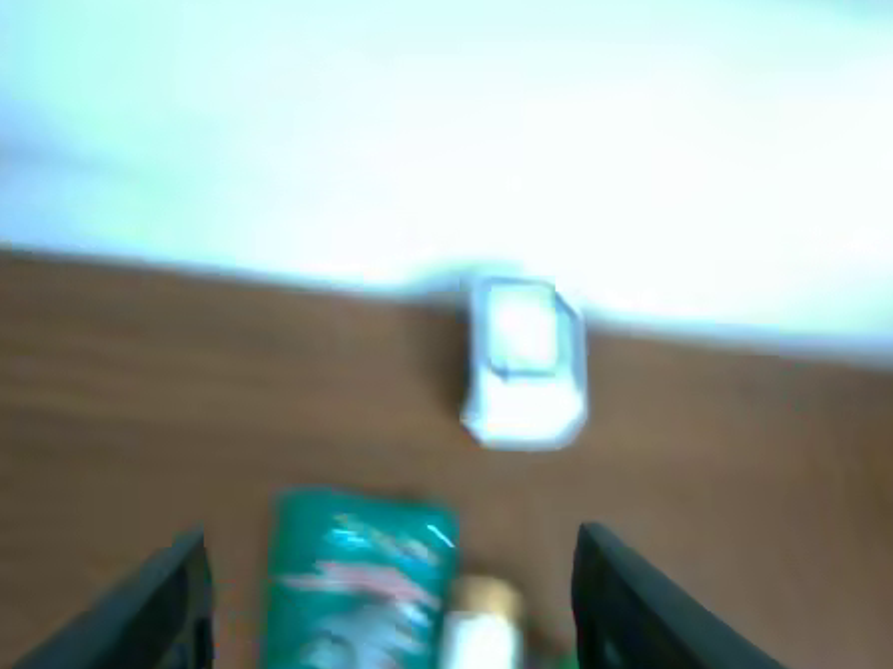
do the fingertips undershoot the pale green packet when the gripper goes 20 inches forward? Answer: Nope
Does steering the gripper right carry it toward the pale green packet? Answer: Nope
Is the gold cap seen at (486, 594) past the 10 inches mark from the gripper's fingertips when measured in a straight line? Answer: Yep
